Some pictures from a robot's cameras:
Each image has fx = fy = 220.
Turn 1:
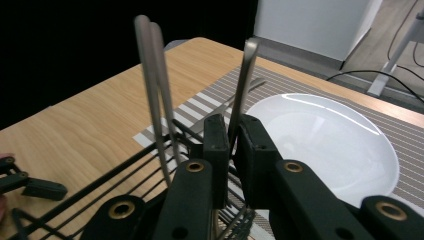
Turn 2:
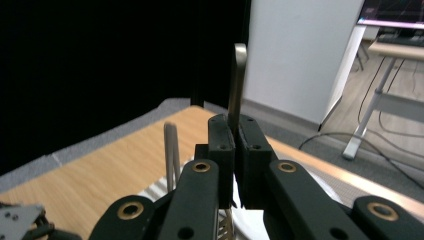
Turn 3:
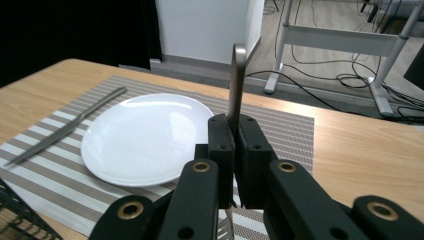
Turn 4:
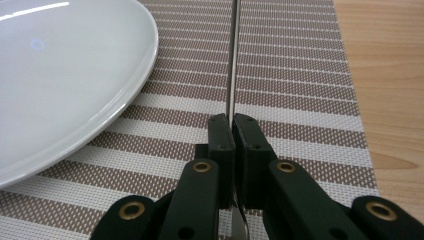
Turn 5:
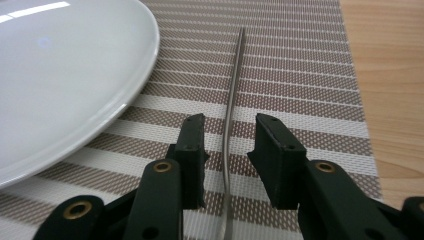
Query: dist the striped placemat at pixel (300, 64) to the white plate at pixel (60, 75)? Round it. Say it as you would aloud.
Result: seven inches
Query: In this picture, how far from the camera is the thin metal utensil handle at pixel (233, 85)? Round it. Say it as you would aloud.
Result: six inches
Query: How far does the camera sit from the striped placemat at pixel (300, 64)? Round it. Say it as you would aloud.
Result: six inches
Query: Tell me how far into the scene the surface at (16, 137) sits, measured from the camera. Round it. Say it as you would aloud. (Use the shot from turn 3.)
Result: fourteen inches
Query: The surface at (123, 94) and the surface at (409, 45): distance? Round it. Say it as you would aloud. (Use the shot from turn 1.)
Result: ninety-seven inches
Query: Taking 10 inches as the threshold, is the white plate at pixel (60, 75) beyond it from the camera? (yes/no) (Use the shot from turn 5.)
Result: no
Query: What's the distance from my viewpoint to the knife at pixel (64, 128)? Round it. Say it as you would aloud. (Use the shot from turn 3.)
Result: fourteen inches
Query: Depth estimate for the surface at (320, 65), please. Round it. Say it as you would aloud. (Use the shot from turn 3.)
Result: seventy-eight inches
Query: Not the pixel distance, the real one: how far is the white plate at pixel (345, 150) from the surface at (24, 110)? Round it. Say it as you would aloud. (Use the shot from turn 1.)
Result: forty-eight inches
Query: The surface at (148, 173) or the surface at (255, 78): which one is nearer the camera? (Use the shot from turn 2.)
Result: the surface at (148, 173)
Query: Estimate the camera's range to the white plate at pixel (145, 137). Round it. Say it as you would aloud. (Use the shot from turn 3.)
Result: thirteen inches
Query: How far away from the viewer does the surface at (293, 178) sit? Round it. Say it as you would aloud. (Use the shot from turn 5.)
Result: three inches
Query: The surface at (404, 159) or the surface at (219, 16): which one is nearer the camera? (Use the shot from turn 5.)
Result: the surface at (404, 159)
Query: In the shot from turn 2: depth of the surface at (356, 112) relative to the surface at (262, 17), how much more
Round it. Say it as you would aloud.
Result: fifteen inches
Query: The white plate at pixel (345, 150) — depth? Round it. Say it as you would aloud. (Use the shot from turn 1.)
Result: twelve inches
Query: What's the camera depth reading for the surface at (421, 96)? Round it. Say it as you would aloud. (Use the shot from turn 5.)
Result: five inches
